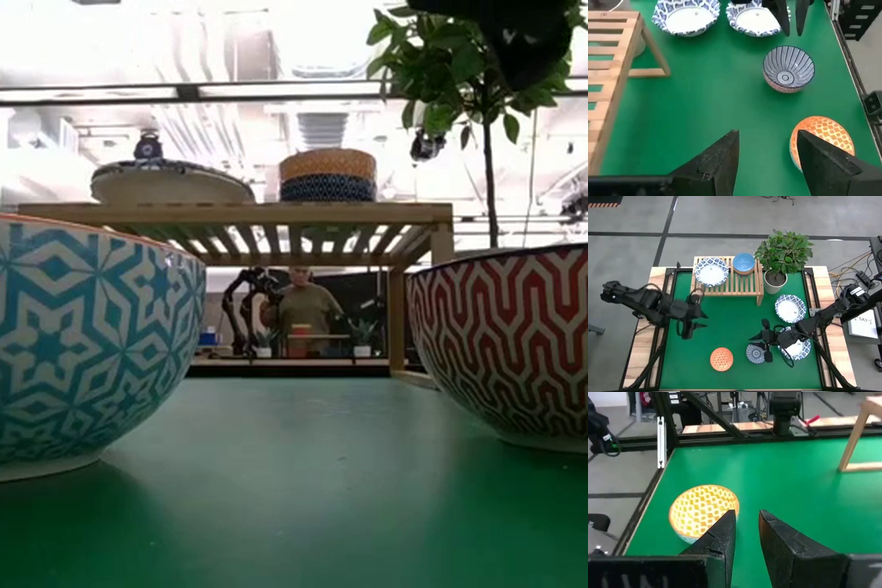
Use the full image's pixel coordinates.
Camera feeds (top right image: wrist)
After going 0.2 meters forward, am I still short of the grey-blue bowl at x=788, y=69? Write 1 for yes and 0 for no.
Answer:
1
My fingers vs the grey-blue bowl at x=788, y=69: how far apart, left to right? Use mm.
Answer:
82 right
